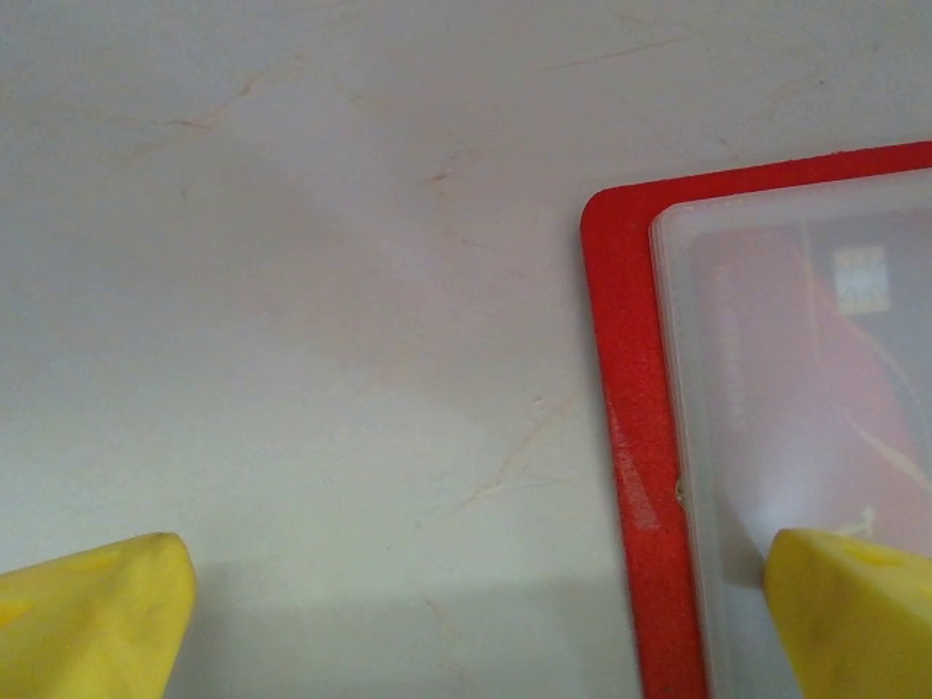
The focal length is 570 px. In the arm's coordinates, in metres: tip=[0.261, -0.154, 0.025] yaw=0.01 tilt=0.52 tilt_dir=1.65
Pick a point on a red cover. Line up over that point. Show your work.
Red cover: at (619, 214)
Where the gripper would land: (478, 544)
Error right in the image ≈ 0.026 m
Error up in the image ≈ 0.059 m
Image right, in the arm's axes = (cos(yaw), sin(yaw)) = (cos(0.01), sin(0.01)) = (1.000, 0.010)
Image up, in the arm's axes = (-sin(yaw), cos(yaw)) = (-0.010, 1.000)
Move = error right * image right + error up * image up = 0.026 * (1.000, 0.010) + 0.059 * (-0.010, 1.000) = (0.025, 0.059) m
Target = tip + move = (0.261, -0.154) + (0.025, 0.059) = (0.286, -0.095) m
Distance to move = sqrt(0.025^2 + 0.059^2) = 0.064 m
Lined up before the move (within 0.02 m)? 0.064 >= 0.02, so no
